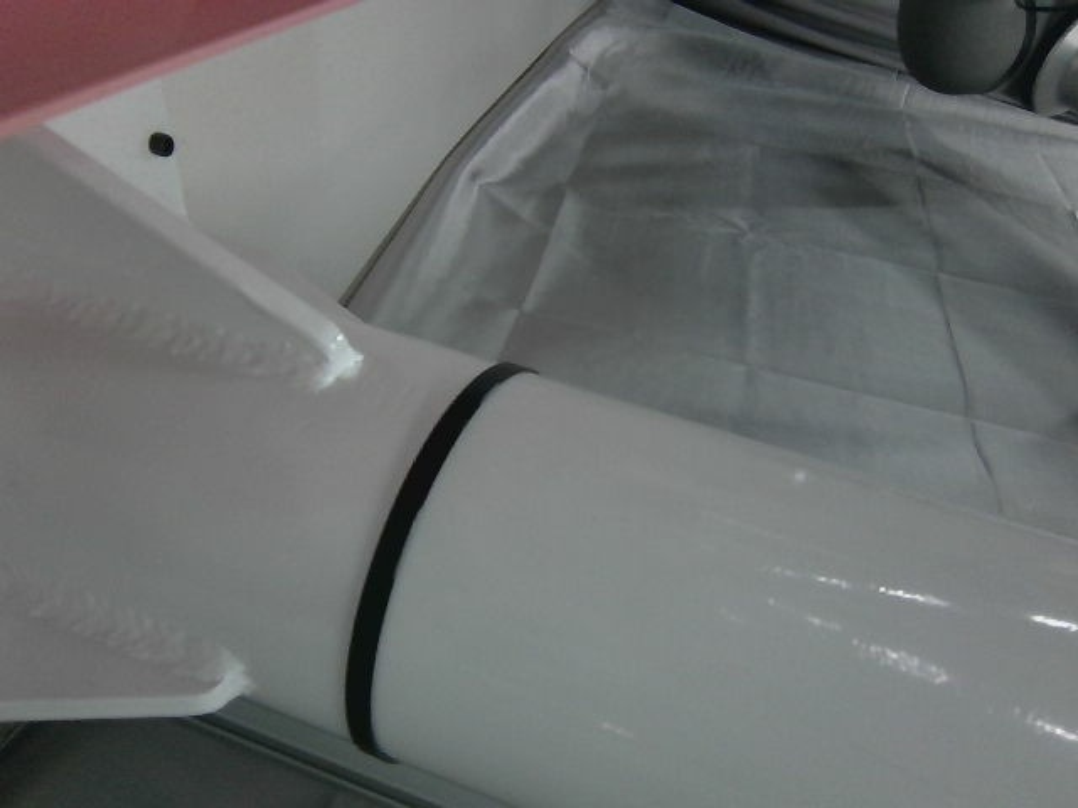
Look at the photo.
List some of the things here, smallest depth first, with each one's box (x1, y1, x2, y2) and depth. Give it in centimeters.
- white metal pipe: [0, 155, 1078, 808], 18.7 cm
- red panel: [0, 0, 357, 138], 19.0 cm
- black strap: [345, 364, 529, 763], 19.5 cm
- gray fabric sheet: [352, 0, 1078, 537], 77.4 cm

